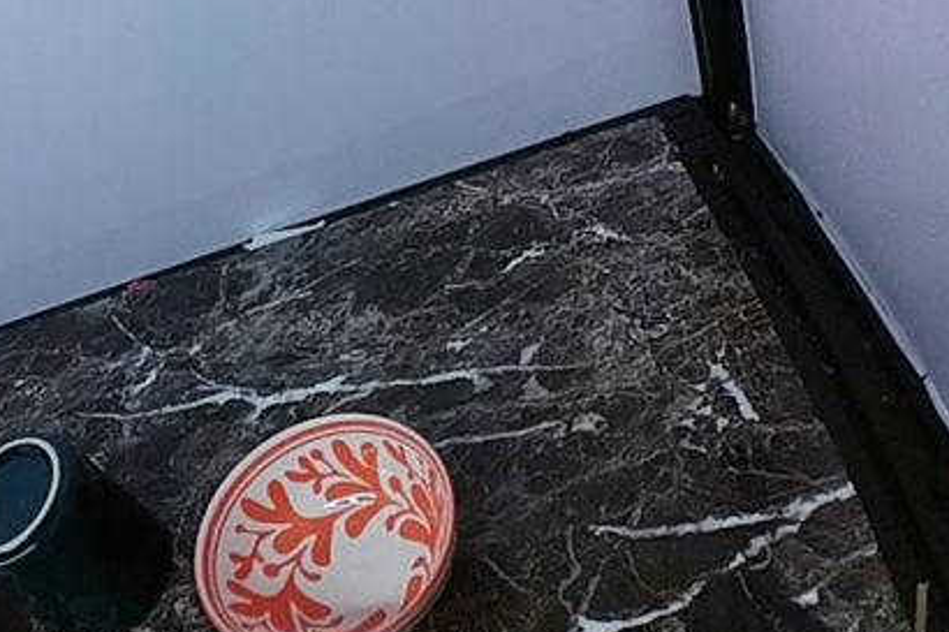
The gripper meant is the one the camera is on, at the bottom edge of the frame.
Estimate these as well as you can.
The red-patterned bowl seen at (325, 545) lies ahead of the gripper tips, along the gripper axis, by 0.186 meters.
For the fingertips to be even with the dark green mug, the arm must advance 0.173 meters.
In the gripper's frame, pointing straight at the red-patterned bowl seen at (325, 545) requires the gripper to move down.
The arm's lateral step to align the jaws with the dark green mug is 0.144 meters left.
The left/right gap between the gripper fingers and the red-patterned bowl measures 0.016 meters left.
